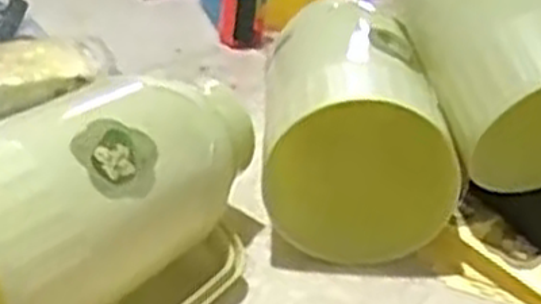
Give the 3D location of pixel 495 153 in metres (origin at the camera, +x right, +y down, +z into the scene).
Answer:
(0.168, 0.001, 0.739)

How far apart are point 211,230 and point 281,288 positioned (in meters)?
0.064

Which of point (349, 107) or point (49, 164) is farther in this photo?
point (349, 107)

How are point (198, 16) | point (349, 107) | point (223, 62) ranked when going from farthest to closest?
point (198, 16), point (223, 62), point (349, 107)

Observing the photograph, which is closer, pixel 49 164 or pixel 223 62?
pixel 49 164

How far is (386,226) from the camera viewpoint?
723mm

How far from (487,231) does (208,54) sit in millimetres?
407

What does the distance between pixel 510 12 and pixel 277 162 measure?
19.4 cm

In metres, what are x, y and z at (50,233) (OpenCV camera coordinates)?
(-0.120, 0.045, 0.564)

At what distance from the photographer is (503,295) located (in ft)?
2.336

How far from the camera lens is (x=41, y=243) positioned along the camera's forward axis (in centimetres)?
55.5

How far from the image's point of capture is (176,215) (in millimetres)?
663

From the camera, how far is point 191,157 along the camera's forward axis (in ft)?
2.207

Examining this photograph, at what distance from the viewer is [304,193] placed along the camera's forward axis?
707mm

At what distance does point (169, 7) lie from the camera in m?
1.145

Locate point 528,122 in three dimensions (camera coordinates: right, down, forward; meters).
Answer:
(0.183, -0.021, 0.700)

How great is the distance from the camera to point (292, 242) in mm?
725

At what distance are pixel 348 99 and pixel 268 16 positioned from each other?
15.92 inches

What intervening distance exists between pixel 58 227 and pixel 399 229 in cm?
26.4

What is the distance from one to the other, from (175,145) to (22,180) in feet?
0.385

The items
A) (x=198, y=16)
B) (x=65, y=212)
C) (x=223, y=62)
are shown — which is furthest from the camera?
(x=198, y=16)

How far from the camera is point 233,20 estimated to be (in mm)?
1054
